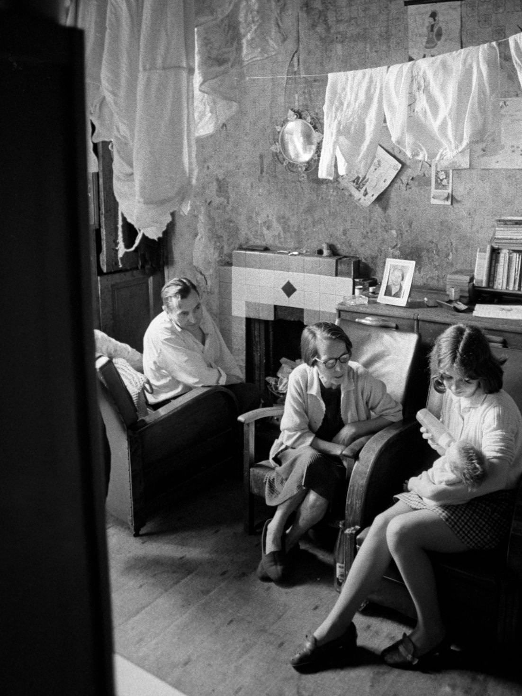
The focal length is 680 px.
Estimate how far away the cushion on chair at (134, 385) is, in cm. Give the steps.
Edge pixels: (117, 358), (145, 417)
True size ≈ 41.7 cm
Size in the image = √((145 - 117)² + (417 - 358)²) = 65 px
Depth = focal length × true size / size in the image = 680 × 41.7 / 65 = 436.2 cm
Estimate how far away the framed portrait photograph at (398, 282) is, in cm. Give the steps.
Edge pixels: (401, 258), (391, 304)
True size ≈ 31.1 cm
Size in the image = √((401 - 391)² + (304 - 258)²) = 47 px
Depth = focal length × true size / size in the image = 680 × 31.1 / 47 = 450.0 cm
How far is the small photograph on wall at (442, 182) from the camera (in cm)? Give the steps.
Edge pixels: (434, 164), (433, 204)
True size ≈ 28.2 cm
Size in the image = √((434 - 433)² + (204 - 164)²) = 40 px
Depth = focal length × true size / size in the image = 680 × 28.2 / 40 = 479.4 cm
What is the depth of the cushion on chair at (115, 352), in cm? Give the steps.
Edge pixels: (94, 329), (142, 372)
True size ≈ 44.7 cm
Size in the image = √((142 - 94)² + (372 - 329)²) = 64 px
Depth = focal length × true size / size in the image = 680 × 44.7 / 64 = 474.9 cm
